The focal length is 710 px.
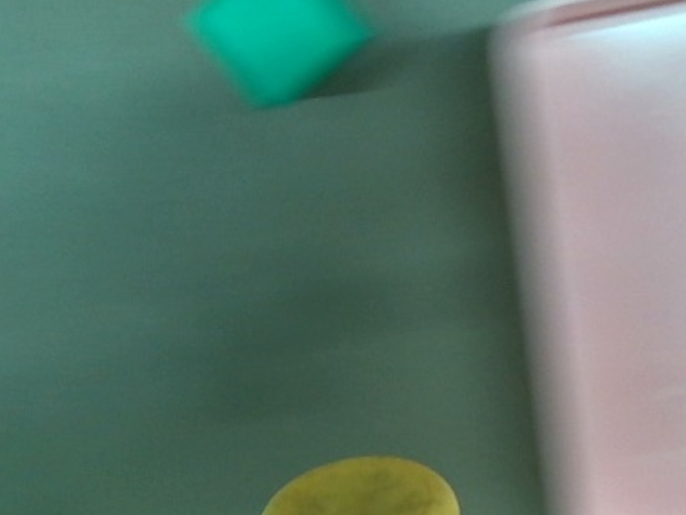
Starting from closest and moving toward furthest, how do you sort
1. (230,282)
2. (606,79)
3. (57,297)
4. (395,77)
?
(606,79), (395,77), (230,282), (57,297)

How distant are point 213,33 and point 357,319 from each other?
0.163 metres

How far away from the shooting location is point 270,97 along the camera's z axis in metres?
0.314

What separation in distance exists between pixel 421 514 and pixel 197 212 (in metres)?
0.284

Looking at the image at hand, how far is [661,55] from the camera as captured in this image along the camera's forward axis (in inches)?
12.29

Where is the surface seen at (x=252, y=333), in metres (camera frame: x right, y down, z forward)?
(-0.051, 0.044, 0.406)

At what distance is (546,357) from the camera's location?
0.371m

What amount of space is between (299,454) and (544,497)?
5.90 inches

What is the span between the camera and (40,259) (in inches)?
16.50

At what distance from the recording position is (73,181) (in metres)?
0.399

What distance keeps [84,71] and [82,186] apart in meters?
0.060

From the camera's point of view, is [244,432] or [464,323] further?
[244,432]

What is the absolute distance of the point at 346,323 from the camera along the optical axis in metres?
0.392

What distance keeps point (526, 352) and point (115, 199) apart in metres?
0.238

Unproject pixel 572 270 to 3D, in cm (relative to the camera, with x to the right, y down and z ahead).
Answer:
(11.8, 0.6, 35.3)

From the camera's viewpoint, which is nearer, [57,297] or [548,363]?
[548,363]

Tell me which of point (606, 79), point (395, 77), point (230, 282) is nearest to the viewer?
point (606, 79)

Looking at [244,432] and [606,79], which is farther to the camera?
[244,432]

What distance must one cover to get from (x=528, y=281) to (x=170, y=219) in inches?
7.68

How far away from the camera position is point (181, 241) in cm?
39.7

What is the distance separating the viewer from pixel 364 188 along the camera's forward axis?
0.365 meters

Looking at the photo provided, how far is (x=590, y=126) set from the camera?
1.081 ft

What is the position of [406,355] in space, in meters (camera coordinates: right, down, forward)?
(0.036, 0.055, 0.390)
